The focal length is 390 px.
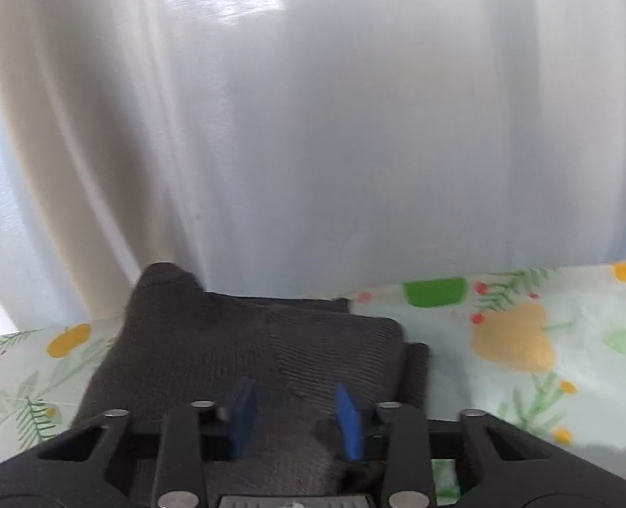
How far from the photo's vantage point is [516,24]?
10.85 inches

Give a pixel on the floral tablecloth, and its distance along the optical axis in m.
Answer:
[551,360], 0.219 m

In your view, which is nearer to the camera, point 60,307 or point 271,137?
point 271,137

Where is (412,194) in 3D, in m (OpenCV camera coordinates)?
(0.097, -0.059, 0.373)

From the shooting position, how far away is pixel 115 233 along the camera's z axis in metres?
0.372

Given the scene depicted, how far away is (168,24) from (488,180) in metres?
0.330

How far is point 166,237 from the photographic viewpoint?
38.9 cm

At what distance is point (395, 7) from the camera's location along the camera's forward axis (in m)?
0.281

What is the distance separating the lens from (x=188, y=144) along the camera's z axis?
1.121 ft

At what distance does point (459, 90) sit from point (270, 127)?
0.570 ft

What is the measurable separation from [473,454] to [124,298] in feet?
1.376

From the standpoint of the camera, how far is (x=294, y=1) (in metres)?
0.279

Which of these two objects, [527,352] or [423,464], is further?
[527,352]

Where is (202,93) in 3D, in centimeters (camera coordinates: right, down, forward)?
(-9.5, -14.3, 31.7)

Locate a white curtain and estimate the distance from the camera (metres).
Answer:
(316, 122), 0.338 metres

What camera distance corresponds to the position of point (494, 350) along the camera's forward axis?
0.241 meters

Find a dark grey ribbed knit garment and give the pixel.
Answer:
(237, 353)

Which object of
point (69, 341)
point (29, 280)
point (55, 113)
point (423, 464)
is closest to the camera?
point (423, 464)

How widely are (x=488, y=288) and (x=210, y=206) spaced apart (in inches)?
10.37

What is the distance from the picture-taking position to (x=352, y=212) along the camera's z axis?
15.06 inches
